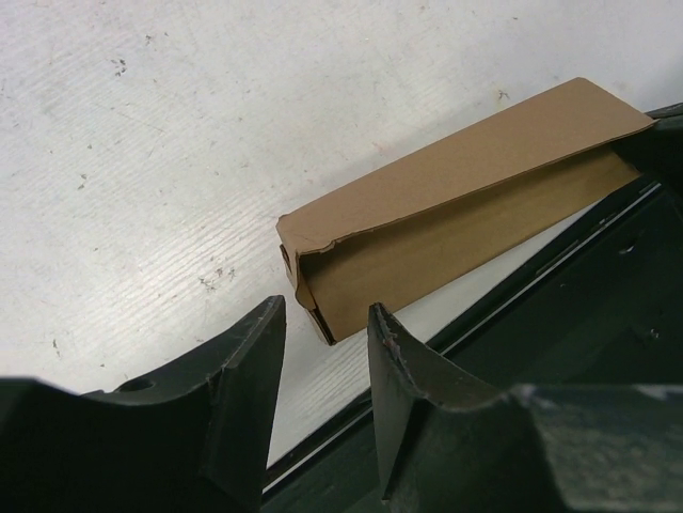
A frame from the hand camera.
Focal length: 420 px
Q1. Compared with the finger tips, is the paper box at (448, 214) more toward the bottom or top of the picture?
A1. top

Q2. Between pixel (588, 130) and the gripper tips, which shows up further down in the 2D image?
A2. the gripper tips

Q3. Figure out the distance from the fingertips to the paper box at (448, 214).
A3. 8.3 centimetres

